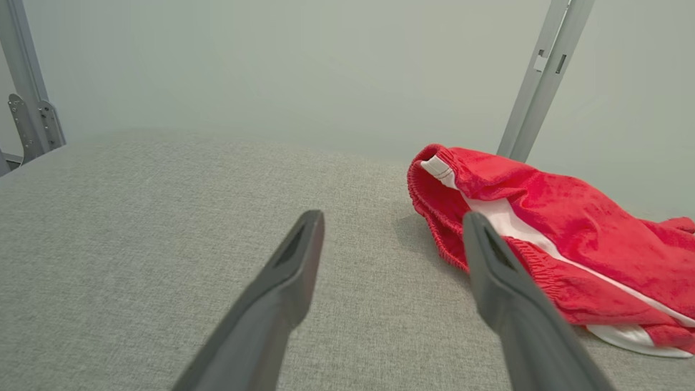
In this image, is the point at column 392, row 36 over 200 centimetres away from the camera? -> Nope.
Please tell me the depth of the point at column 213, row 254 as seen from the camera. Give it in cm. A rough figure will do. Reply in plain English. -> The point at column 213, row 254 has a depth from the camera of 26 centimetres.
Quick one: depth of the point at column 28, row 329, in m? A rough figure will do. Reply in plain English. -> Looking through the camera, the point at column 28, row 329 is about 0.20 metres away.
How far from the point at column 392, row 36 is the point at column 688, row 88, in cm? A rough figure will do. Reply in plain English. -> From the point at column 688, row 88 to the point at column 392, row 36 it is 59 centimetres.
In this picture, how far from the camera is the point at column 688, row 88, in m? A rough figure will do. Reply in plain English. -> Looking through the camera, the point at column 688, row 88 is about 0.61 metres away.
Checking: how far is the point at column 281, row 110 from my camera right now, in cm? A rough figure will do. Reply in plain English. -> The distance from the camera to the point at column 281, row 110 is 73 centimetres.
